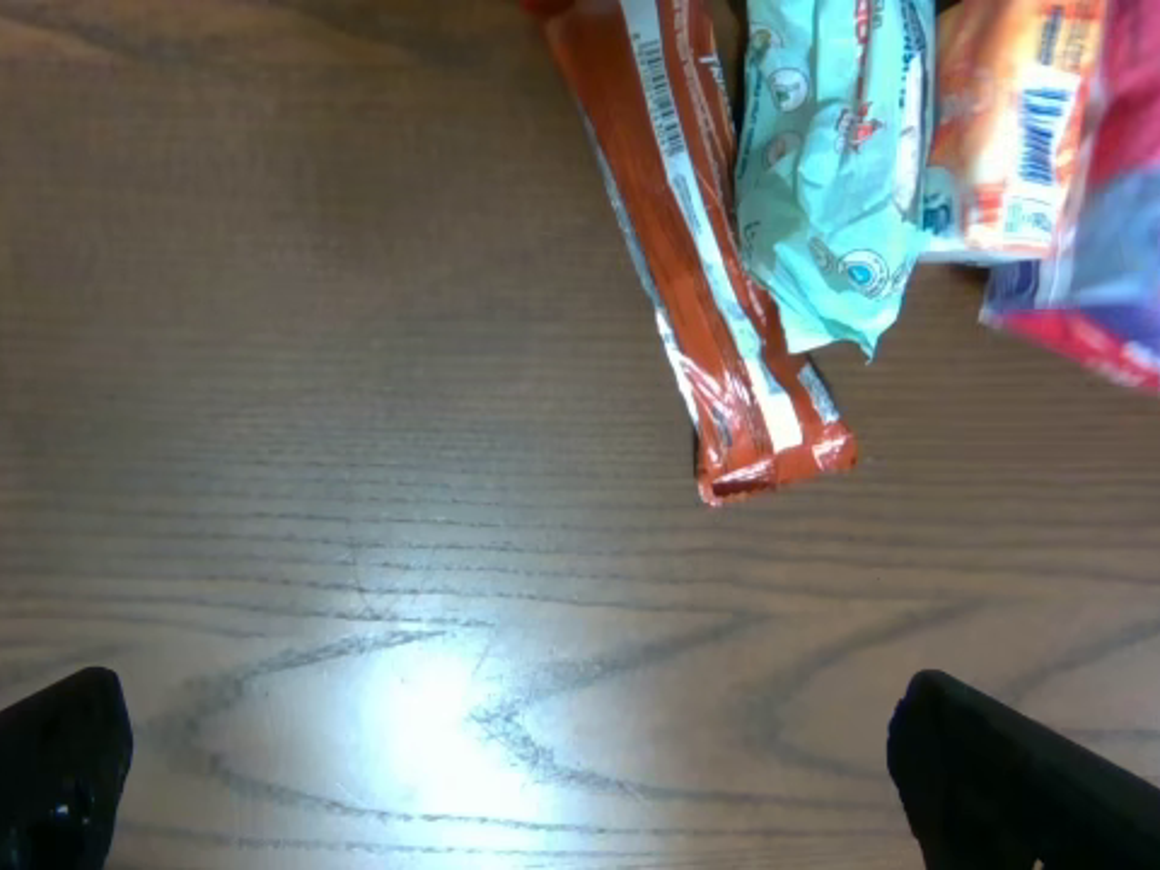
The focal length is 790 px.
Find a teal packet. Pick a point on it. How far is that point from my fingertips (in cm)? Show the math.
Where the fingertips would meet: pixel (498, 714), depth ≈ 9.5 cm
Teal packet: pixel (827, 167), depth ≈ 21.1 cm
Forward = object depth - fingertip depth = 21.1 - 9.5 = 11.6 cm
Right of the fingertips ≈ 8.8 cm
Down from the fingertips ≈ -10.7 cm
Straight-line distance = √(forward² + right² + down²) = √(11.6² + 8.8² + (-10.7)²) = 18.1 cm
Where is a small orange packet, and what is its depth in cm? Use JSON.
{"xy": [1023, 122], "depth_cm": 20.1}
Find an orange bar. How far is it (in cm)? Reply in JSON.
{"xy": [709, 267], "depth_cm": 22.8}
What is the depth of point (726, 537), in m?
0.274
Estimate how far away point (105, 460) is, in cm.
24.4
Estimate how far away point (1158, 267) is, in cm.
20.2
